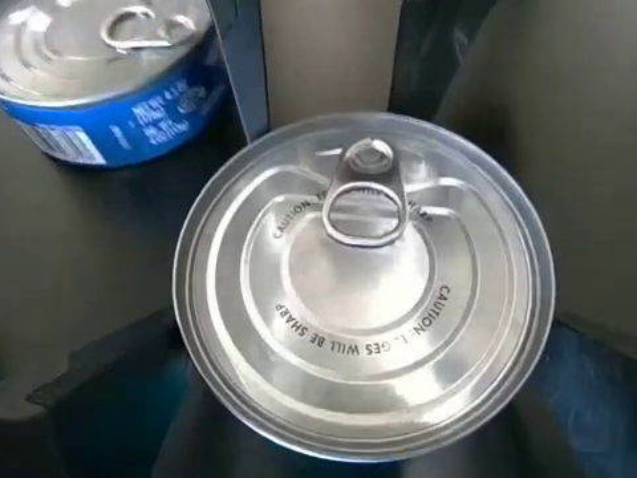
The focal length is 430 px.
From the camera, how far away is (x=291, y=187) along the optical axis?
0.10 meters

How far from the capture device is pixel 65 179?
0.15 m

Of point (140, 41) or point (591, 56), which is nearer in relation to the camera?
point (140, 41)

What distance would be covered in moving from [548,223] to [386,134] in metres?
0.07

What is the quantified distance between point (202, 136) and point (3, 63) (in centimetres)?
6.4

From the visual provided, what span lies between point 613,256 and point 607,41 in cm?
11.0

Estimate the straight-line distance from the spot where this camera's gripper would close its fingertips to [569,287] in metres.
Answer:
0.07

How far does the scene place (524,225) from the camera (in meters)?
0.09

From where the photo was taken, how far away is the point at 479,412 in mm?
82

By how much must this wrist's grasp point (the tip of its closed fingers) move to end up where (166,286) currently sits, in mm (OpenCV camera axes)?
(-58, -6, 23)

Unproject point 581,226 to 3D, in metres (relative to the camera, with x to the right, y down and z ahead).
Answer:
(0.086, -0.004, 0.139)

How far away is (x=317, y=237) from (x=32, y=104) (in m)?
0.10

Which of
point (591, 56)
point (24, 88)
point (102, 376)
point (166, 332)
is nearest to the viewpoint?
point (102, 376)

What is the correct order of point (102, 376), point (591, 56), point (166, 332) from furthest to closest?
point (591, 56) > point (166, 332) > point (102, 376)

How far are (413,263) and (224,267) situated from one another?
0.136ft

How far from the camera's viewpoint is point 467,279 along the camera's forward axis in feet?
0.30

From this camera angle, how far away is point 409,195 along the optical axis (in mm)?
102

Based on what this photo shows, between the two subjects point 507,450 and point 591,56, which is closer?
point 507,450

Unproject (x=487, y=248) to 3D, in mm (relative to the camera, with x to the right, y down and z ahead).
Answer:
(37, 2, 93)

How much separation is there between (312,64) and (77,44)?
3.45 inches

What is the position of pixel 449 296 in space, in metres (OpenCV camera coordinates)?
(0.028, 0.012, 0.091)

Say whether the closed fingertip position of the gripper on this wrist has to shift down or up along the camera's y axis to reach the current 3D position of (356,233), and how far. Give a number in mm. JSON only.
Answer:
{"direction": "up", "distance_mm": 22}

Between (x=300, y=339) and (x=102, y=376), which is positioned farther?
(x=300, y=339)

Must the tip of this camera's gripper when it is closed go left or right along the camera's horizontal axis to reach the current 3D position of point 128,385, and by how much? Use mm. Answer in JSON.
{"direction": "left", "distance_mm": 44}

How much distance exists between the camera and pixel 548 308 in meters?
0.09

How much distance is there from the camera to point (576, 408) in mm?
85

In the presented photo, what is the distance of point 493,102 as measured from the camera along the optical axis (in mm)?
168
